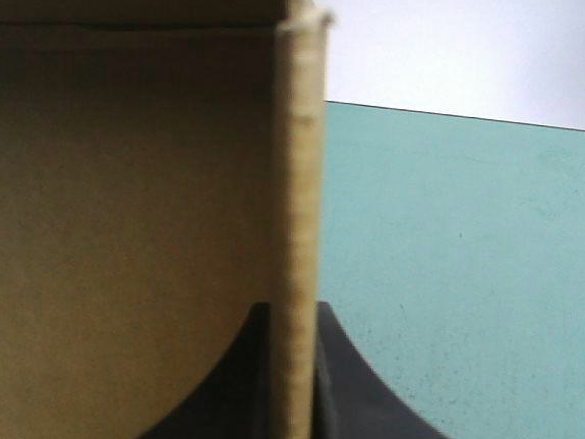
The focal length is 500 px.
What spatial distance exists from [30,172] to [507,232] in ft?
1.297

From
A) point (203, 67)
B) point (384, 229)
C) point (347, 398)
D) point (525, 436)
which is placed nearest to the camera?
point (347, 398)

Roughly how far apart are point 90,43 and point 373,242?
32.5 cm

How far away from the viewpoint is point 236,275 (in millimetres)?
178

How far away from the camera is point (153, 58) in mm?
168

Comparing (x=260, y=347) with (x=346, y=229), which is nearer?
(x=260, y=347)

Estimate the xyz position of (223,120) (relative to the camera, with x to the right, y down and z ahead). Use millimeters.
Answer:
(-24, -34, 171)

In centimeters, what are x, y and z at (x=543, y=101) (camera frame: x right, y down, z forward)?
(26.1, -12.3, 52.8)

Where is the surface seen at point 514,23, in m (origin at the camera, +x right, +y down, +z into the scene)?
(0.240, -0.212, 0.548)

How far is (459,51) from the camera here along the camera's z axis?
0.546m

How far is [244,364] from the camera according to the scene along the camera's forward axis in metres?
0.089

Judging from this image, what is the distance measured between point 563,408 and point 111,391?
33.4 cm

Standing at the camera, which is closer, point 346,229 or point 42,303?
point 42,303

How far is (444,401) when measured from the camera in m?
0.383

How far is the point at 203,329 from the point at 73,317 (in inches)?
1.95

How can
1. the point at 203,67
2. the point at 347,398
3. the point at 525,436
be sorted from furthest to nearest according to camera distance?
the point at 525,436 → the point at 203,67 → the point at 347,398

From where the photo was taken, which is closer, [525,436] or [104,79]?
[104,79]

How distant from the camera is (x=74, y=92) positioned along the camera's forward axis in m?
0.172

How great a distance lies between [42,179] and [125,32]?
0.060m

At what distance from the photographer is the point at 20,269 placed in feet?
0.610

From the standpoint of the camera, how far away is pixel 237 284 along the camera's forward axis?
0.179 meters

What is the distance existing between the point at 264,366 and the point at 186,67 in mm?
114

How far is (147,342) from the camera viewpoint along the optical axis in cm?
18.6
